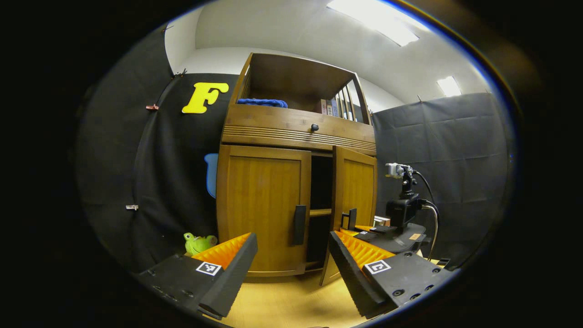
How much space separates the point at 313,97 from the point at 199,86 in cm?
86.7

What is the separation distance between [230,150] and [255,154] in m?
0.077

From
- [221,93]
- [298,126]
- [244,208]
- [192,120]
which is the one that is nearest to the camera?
[244,208]

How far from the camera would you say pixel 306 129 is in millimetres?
474

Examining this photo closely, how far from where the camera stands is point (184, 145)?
28.37 inches

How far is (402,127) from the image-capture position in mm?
1050

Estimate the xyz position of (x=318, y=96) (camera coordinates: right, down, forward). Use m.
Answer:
(0.196, -0.557, 0.917)

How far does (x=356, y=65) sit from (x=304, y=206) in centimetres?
261.2

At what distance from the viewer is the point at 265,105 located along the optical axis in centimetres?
50.4

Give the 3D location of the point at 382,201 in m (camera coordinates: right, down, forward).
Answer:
(0.855, 0.373, 1.130)

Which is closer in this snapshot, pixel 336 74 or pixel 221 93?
pixel 336 74

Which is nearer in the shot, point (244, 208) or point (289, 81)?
point (244, 208)

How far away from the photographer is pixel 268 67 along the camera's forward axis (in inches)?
25.60

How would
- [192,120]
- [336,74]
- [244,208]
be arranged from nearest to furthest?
[244,208] < [336,74] < [192,120]

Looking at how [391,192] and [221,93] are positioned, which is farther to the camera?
[391,192]

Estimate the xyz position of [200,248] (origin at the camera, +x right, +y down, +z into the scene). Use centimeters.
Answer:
(-35.7, 37.0, 40.5)

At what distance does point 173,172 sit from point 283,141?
740 millimetres

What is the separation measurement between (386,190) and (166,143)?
1782 mm

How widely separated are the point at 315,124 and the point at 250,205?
14.07 inches

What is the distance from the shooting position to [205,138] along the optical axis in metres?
0.779

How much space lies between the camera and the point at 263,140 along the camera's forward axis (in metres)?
0.435

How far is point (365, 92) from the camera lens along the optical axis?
1804mm

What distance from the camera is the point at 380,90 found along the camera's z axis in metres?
1.991
